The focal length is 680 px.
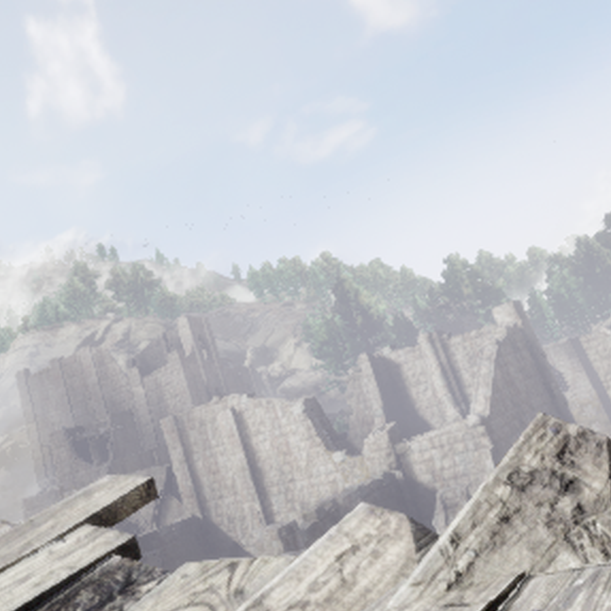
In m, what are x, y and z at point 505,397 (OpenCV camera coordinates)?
(9.14, 4.21, 37.45)

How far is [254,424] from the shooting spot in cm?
4168

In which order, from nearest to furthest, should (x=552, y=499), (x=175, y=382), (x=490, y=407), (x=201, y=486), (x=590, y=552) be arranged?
(x=590, y=552), (x=552, y=499), (x=490, y=407), (x=201, y=486), (x=175, y=382)

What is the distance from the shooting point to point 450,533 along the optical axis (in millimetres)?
3009

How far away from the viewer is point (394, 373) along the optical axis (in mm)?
47128

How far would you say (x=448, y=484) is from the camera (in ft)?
117

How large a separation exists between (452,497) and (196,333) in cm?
4980

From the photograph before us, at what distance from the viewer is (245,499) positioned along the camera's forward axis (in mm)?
41935

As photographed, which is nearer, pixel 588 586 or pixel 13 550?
pixel 588 586

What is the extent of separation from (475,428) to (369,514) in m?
31.6

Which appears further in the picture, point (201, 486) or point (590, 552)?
point (201, 486)

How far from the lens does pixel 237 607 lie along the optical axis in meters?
3.31

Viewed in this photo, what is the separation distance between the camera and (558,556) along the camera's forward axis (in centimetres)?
281

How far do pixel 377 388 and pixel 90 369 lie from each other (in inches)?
1486

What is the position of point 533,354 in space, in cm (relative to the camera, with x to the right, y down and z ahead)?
(1179, 239, 4204)

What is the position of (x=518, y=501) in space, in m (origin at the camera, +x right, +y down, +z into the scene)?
(0.76, 0.73, 3.03)

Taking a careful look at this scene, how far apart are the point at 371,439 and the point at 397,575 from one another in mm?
34254

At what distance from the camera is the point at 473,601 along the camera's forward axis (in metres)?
2.63

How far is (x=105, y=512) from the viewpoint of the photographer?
189 inches

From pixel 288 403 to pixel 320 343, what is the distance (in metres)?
42.7

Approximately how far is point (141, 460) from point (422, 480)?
28.0 meters

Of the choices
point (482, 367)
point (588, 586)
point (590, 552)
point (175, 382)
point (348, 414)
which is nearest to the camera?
point (588, 586)
